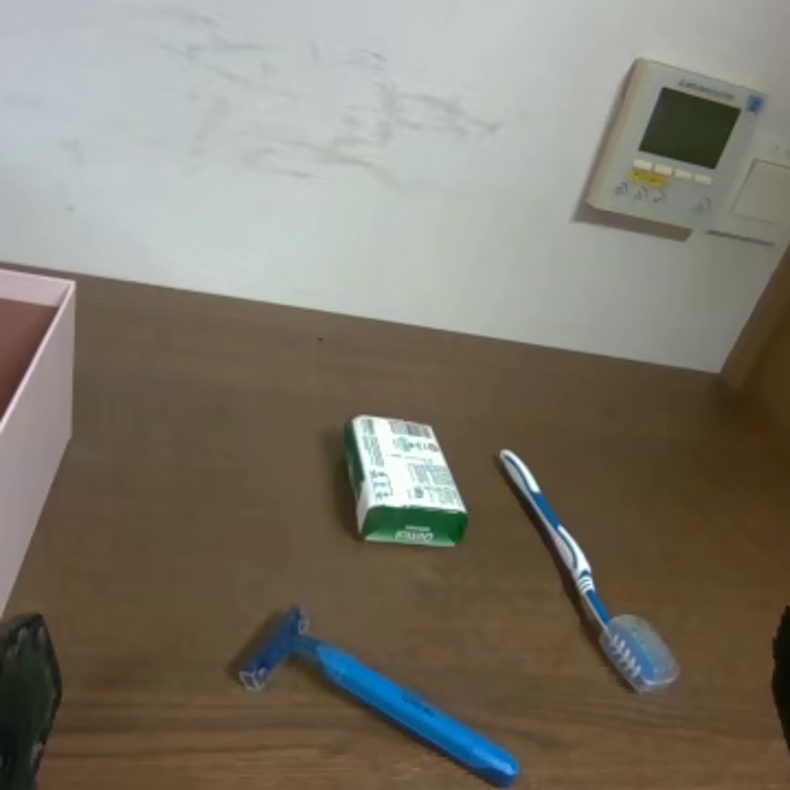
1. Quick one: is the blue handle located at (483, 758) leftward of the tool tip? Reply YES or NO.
NO
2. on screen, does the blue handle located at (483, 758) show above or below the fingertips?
below
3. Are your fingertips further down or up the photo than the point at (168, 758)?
up
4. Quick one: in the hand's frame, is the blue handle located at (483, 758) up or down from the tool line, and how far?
0.172 meters down
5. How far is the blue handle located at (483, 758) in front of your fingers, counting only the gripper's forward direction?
~0.120 meters
